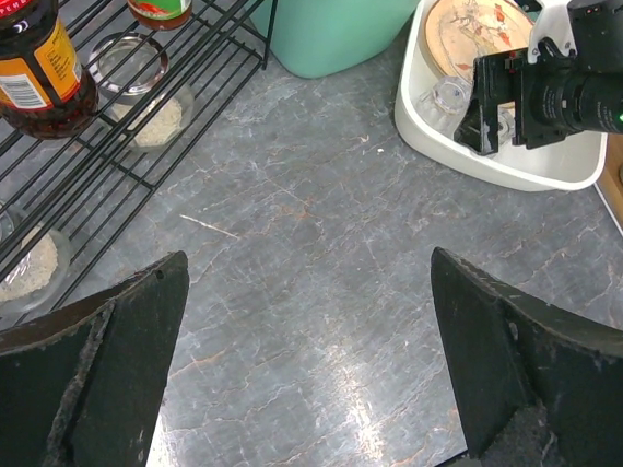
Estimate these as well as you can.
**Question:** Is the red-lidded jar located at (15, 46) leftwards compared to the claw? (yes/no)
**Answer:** yes

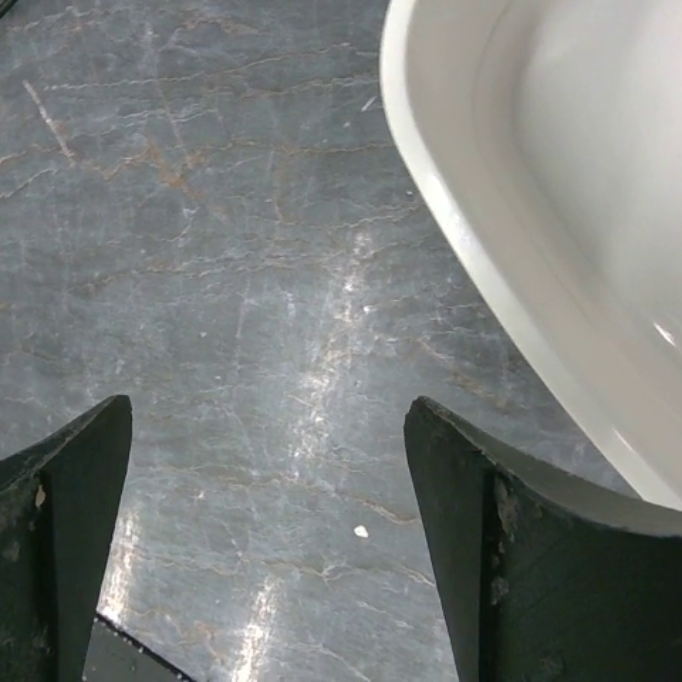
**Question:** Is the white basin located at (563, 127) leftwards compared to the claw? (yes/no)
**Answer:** no

